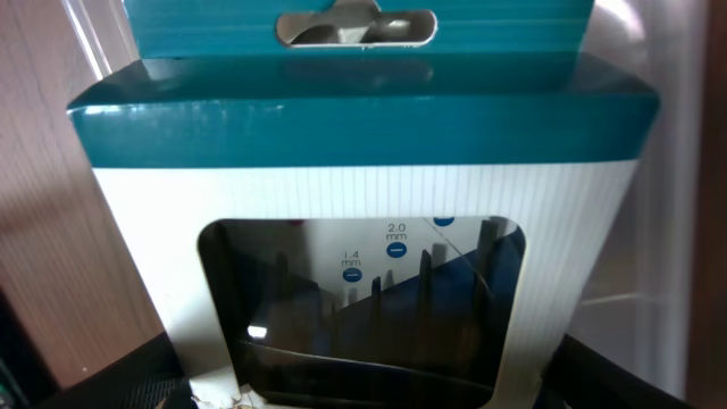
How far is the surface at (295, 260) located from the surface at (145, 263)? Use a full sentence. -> The surface at (295, 260) and the surface at (145, 263) sit about 0.027 m from each other.
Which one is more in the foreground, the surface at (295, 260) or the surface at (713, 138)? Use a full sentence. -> The surface at (295, 260) and the surface at (713, 138) differ in depth, and the closer of them is the surface at (295, 260).
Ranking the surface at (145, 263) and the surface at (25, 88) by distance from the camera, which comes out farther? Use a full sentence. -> Looking at the surface at (145, 263) and the surface at (25, 88), the one further back is the surface at (25, 88).
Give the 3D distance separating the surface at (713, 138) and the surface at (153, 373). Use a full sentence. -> Measured in 3D, the distance from the surface at (713, 138) to the surface at (153, 373) is 0.277 m.
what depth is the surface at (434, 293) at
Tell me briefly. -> The depth at the surface at (434, 293) is 0.077 m.
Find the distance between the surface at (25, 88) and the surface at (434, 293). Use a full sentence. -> The surface at (25, 88) and the surface at (434, 293) sit about 0.299 m from each other.
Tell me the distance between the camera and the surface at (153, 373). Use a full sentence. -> The distance from the camera to the surface at (153, 373) is 0.064 m.
